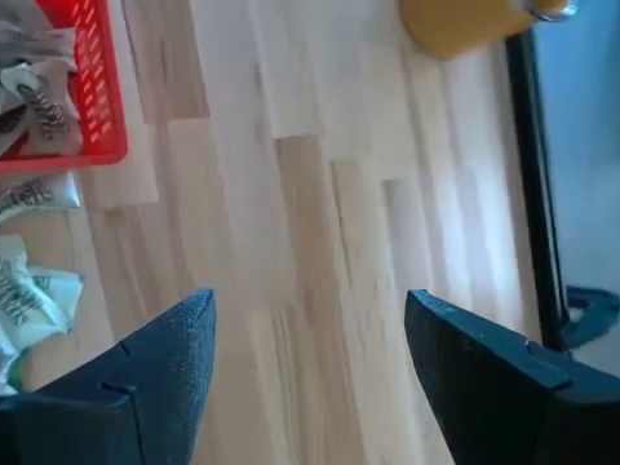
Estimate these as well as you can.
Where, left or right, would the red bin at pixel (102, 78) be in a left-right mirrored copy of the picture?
right
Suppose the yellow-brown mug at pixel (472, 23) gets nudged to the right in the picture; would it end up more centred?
no
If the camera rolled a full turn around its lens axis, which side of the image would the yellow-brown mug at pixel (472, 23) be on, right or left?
right
